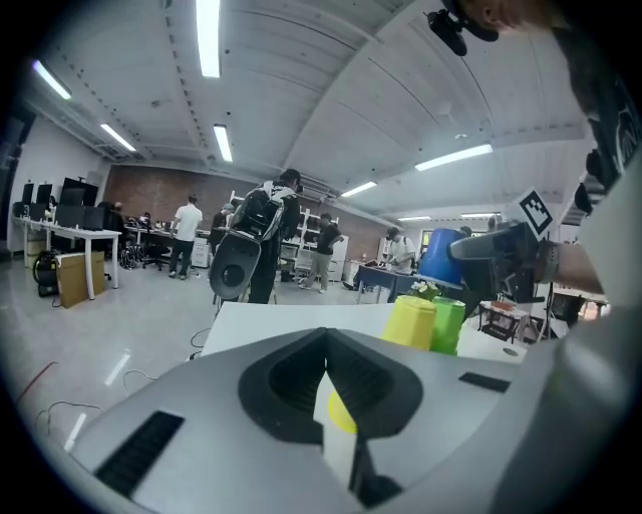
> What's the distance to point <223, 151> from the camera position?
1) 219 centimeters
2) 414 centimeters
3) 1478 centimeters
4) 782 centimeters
1)
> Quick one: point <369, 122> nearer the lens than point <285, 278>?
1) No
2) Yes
2)
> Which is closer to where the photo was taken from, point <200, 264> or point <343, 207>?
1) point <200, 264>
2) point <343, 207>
1)
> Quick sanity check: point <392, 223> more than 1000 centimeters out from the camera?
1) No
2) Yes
1)
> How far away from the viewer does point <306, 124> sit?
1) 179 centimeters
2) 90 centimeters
1)
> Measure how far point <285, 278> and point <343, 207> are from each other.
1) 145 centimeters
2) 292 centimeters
2)
